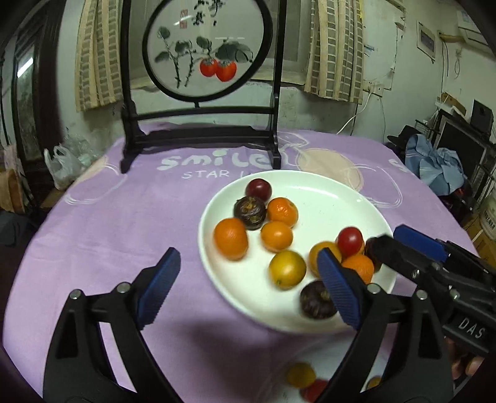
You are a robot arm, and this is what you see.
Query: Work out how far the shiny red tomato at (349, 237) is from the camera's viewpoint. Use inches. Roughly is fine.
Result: 7 in
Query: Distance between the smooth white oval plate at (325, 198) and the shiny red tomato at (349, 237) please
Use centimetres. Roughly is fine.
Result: 14 cm
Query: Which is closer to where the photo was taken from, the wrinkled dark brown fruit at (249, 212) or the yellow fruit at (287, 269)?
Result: the yellow fruit
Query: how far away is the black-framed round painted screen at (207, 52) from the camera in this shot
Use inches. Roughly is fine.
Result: 12 in
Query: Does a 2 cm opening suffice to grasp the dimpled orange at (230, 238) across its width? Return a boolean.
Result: false
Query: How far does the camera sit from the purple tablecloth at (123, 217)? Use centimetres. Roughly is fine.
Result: 25 cm
